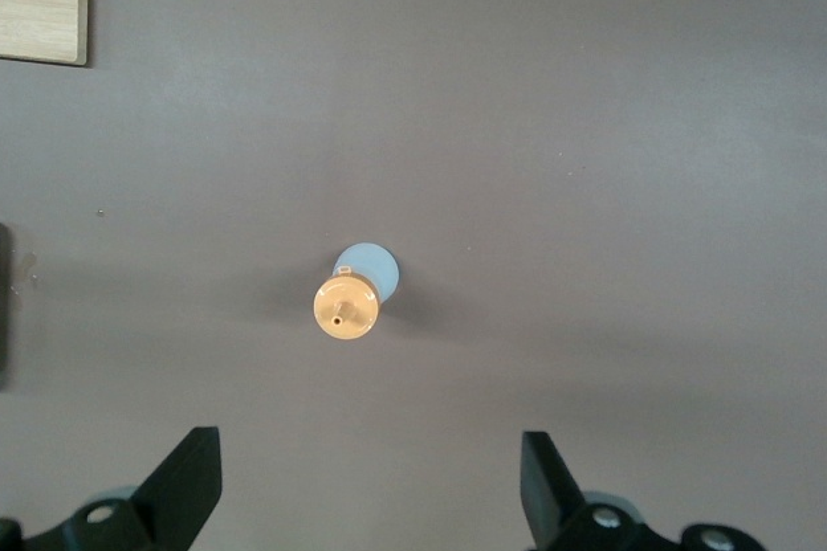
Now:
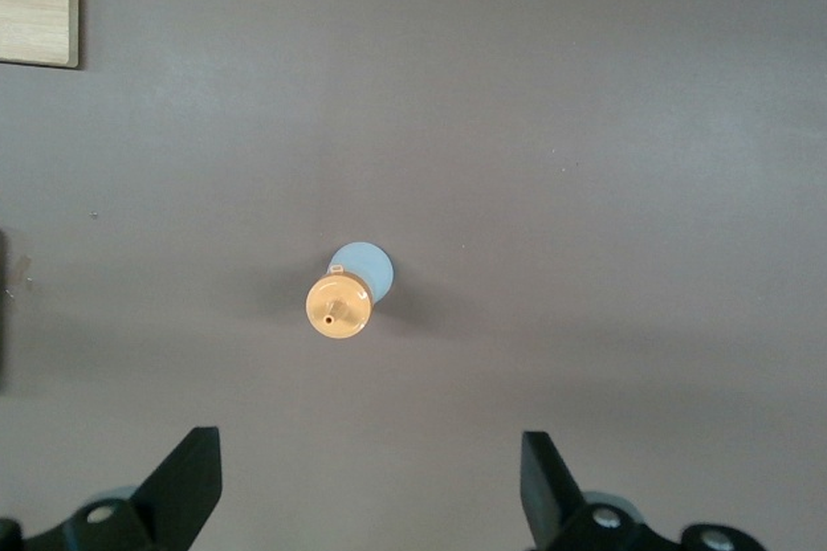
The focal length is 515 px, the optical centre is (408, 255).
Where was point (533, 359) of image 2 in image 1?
[537, 362]
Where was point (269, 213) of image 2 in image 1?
[276, 213]
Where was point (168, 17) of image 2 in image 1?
[177, 16]
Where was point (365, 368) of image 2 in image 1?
[369, 369]
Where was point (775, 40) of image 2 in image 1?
[783, 47]
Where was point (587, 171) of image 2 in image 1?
[594, 175]
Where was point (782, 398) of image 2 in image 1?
[785, 403]
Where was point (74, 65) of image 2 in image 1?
[83, 63]
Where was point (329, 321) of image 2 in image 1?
[337, 322]
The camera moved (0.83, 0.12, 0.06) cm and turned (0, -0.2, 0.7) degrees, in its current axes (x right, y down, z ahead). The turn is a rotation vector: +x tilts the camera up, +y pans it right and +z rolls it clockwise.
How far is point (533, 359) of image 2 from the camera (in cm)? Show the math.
Match in image 1: (537, 362)
Lens distortion: small
With the camera's turn undone = (537, 362) rotated by (0, 0.2, -0.7) degrees = (540, 360)
Disparity in x = 540 - 533 = 7 px, too small to triangulate
Depth by eye: about 58.1 cm
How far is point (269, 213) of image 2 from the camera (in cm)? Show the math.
Match in image 1: (276, 213)
Lens distortion: small
With the camera's turn undone = (276, 213) rotated by (0, 0.2, -0.7) degrees = (277, 215)
Disparity in x = 277 - 269 = 8 px, too small to triangulate
Depth by eye: about 56.6 cm
